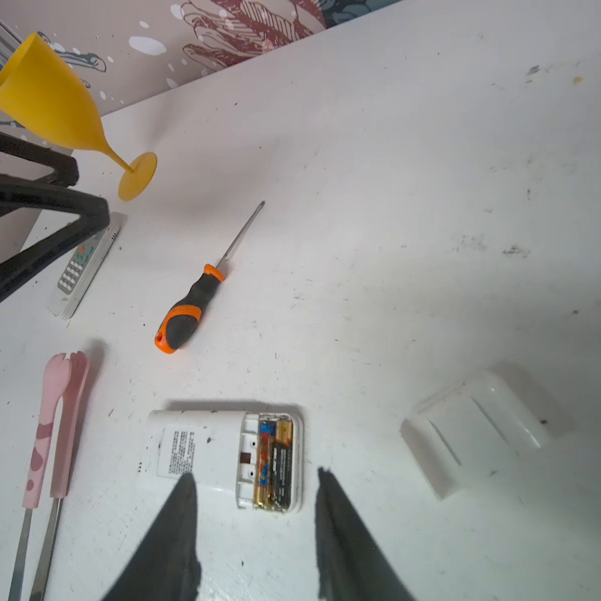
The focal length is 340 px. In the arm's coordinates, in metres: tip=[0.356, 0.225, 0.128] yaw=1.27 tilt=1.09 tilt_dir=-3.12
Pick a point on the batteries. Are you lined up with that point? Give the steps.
Batteries: at (277, 463)
Spot straight below the gripper: (364, 496)
Offset right in the picture ~ -0.046 m
Offset up in the picture ~ 0.016 m
Picture right, in the arm's axes = (cos(yaw), sin(yaw)) = (cos(1.27), sin(1.27)) = (0.296, 0.955)
Picture up, in the arm's axes = (-sin(yaw), cos(yaw)) = (-0.955, 0.296)
Move = offset right * picture right + offset up * picture up = -0.046 * (0.296, 0.955) + 0.016 * (-0.955, 0.296) = (-0.029, -0.039) m
New position = tip + move = (0.356, 0.225) + (-0.029, -0.039) = (0.327, 0.186) m
Distance to move = sqrt((-0.029)**2 + (-0.039)**2) = 0.049 m
Lined up (within 0.02 m)? 0.049 >= 0.02, so no
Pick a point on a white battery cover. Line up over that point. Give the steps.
White battery cover: at (474, 430)
Spot straight below the gripper: (364, 496)
Offset right in the picture ~ 0.059 m
Offset up in the picture ~ 0.025 m
Picture right, in the arm's axes = (cos(yaw), sin(yaw)) = (cos(1.27), sin(1.27)) = (0.296, 0.955)
Picture up, in the arm's axes = (-sin(yaw), cos(yaw)) = (-0.955, 0.296)
Move = offset right * picture right + offset up * picture up = 0.059 * (0.296, 0.955) + 0.025 * (-0.955, 0.296) = (-0.006, 0.064) m
New position = tip + move = (0.356, 0.225) + (-0.006, 0.064) = (0.350, 0.289) m
Distance to move = sqrt((-0.006)**2 + 0.064**2) = 0.064 m
Lined up to begin with (within 0.02 m)? 0.064 >= 0.02, so no
